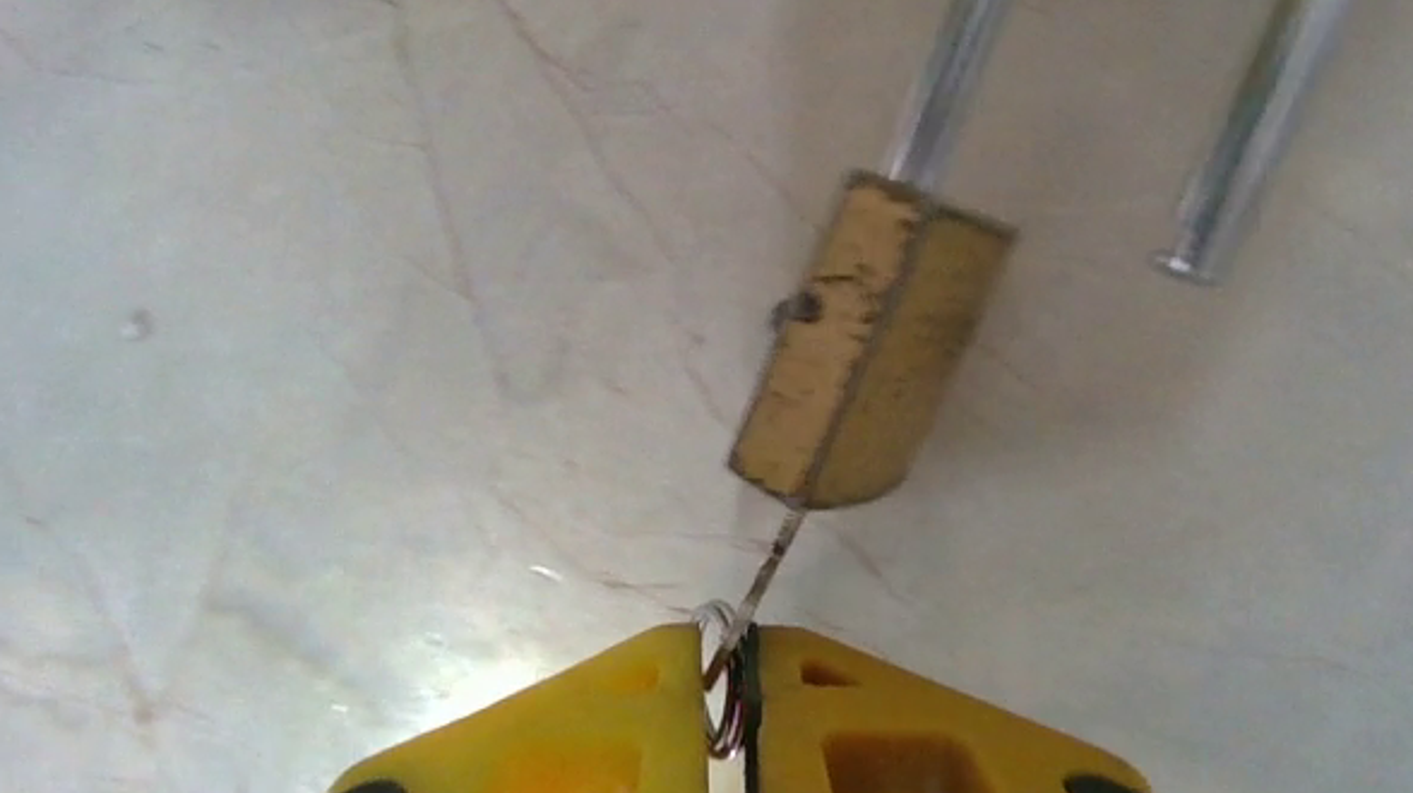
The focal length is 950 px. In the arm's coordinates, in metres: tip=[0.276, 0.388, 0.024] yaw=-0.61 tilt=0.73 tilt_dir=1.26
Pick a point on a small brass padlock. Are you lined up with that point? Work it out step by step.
Small brass padlock: at (873, 352)
Spot straight below the gripper: (758, 670)
Gap right in the picture ≈ 0.017 m
Gap up in the picture ≈ 0.028 m
Picture right, in the arm's axes = (cos(yaw), sin(yaw)) = (cos(-0.61), sin(-0.61)) = (0.820, -0.573)
Picture up, in the arm's axes = (-sin(yaw), cos(yaw)) = (0.573, 0.820)
Move = gap right × picture right + gap up × picture up = 0.017 × (0.820, -0.573) + 0.028 × (0.573, 0.820) = (0.030, 0.013) m
Goal = tip + move = (0.276, 0.388) + (0.030, 0.013) = (0.306, 0.401) m
Distance to move = √(0.030² + 0.013²) = 0.033 m
Lined up (within 0.02 m)? 0.033 ≥ 0.02, so no
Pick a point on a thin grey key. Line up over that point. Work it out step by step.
Thin grey key: at (770, 577)
Spot straight below the gripper: (758, 670)
Gap right in the picture ≈ 0.002 m
Gap up in the picture ≈ 0.010 m
Picture right, in the arm's axes = (cos(yaw), sin(yaw)) = (cos(-0.61), sin(-0.61)) = (0.820, -0.573)
Picture up, in the arm's axes = (-sin(yaw), cos(yaw)) = (0.573, 0.820)
Move = gap right × picture right + gap up × picture up = 0.002 × (0.820, -0.573) + 0.010 × (0.573, 0.820) = (0.007, 0.007) m
Goal = tip + move = (0.276, 0.388) + (0.007, 0.007) = (0.283, 0.395) m
Distance to move = √(0.007² + 0.007²) = 0.010 m
Lined up already (within 0.02 m)? 0.010 < 0.02, so yes
